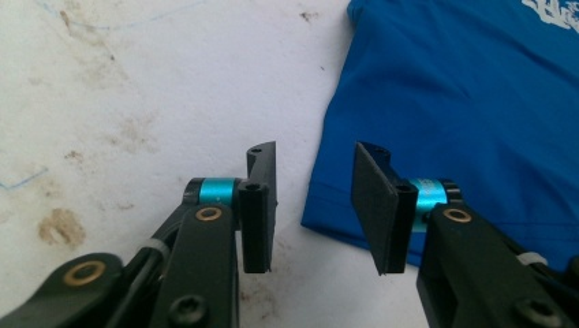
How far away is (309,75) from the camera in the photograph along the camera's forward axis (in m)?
0.163

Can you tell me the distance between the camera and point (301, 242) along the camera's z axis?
0.119 m

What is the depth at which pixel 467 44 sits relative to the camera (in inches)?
8.29

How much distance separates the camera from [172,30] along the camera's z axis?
0.156 metres

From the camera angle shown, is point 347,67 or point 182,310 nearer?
point 182,310

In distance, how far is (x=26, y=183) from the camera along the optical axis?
0.106 meters

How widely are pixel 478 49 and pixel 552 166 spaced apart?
9.3cm

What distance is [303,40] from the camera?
0.577 feet

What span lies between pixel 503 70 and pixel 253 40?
0.576ft

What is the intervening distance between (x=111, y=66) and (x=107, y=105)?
0.023m

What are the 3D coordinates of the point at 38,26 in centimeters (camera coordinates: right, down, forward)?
(-11.8, -6.5, 13.8)

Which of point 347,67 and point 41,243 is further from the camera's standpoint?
point 347,67

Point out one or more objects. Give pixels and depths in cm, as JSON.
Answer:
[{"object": "T-shirt", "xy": [479, 115], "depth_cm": 17.5}, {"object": "stained white sheet", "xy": [138, 103], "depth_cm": 13.1}]

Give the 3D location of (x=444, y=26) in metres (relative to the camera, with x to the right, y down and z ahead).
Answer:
(0.113, -0.100, 0.214)

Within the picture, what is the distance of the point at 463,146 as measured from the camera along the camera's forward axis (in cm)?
16.1

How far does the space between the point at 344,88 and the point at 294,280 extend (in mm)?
103

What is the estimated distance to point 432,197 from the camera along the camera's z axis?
81 millimetres

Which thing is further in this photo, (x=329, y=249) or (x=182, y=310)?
(x=329, y=249)
